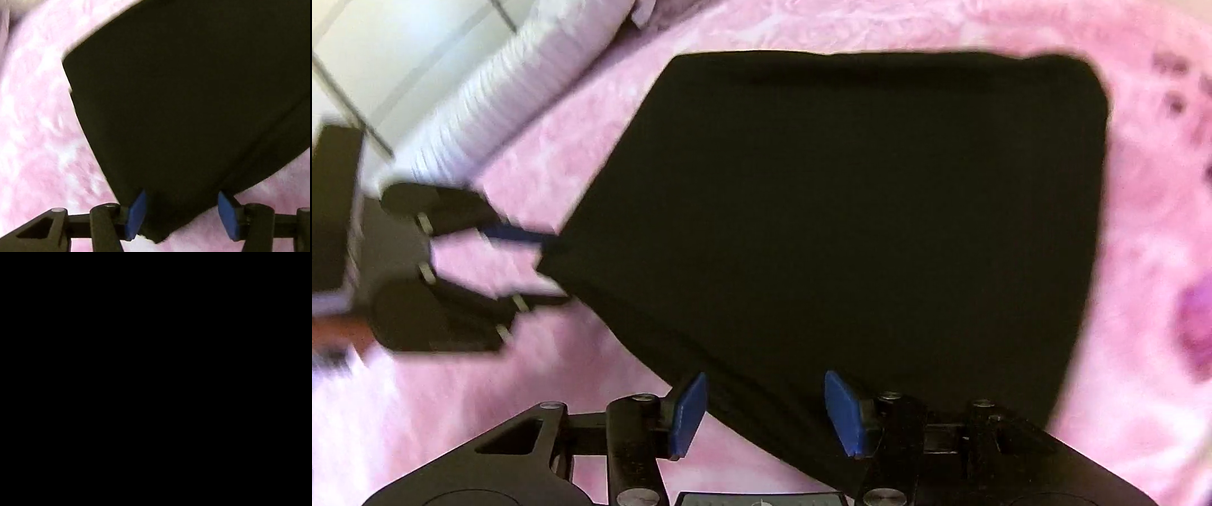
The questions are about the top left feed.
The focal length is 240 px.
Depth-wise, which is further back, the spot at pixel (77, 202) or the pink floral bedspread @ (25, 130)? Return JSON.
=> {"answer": "pink floral bedspread @ (25, 130)"}
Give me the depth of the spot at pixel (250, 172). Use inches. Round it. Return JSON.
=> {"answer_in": 7}
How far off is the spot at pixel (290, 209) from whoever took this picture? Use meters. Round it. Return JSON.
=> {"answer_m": 0.17}
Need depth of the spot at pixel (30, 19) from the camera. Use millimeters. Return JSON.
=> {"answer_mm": 581}
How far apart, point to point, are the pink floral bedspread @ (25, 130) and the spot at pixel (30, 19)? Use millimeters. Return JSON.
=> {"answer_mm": 405}
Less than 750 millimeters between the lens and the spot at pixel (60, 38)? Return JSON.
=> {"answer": true}
